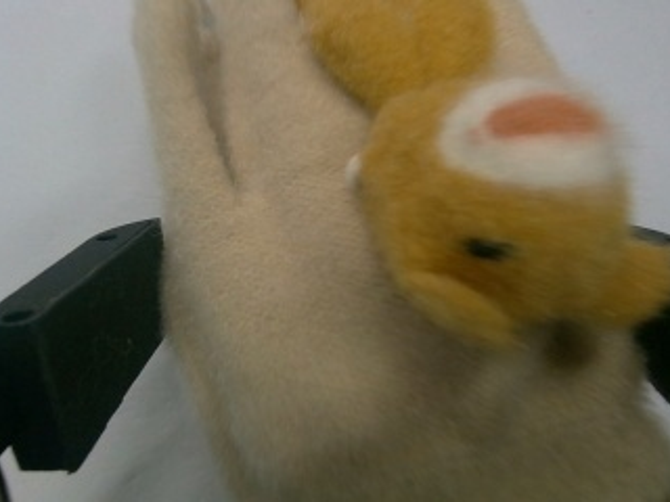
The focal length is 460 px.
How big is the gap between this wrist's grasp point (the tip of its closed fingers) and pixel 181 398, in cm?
6.0

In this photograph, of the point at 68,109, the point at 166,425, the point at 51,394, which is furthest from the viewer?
the point at 68,109

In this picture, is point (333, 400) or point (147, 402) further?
point (147, 402)

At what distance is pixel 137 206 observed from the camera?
0.414 feet

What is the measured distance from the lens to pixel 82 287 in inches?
2.62

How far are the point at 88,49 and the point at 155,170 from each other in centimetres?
4.7

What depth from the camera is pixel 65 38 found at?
14.0 cm

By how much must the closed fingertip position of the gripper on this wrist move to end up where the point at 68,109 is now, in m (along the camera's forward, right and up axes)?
(0.021, -0.092, 0.048)

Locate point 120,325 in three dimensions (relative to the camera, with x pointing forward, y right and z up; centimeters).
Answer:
(7.6, -3.5, -1.2)

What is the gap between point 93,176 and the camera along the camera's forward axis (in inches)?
5.06

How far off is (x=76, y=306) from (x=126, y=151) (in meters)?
0.08

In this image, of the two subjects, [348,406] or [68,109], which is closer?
[348,406]

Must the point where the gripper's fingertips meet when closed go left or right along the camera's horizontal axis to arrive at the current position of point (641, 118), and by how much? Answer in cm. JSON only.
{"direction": "right", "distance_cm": 7.7}

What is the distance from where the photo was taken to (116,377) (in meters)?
0.07

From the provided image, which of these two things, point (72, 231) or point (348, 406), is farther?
point (72, 231)

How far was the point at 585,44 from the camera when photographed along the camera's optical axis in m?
0.14

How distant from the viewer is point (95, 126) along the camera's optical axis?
0.13m

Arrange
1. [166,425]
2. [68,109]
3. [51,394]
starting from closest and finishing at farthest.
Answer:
[51,394]
[166,425]
[68,109]

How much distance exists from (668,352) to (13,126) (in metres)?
0.17

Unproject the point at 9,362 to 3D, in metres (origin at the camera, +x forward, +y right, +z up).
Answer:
(0.058, -0.040, -0.014)

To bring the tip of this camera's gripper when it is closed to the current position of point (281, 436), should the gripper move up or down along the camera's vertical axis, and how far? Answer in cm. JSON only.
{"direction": "down", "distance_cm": 2.4}

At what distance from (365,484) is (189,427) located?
0.05 metres

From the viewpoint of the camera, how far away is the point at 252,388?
8.2cm

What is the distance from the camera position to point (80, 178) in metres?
0.13

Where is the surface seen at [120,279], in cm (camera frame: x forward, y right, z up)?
(7.6, -3.5, -0.5)

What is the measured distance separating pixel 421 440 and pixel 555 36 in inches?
5.07
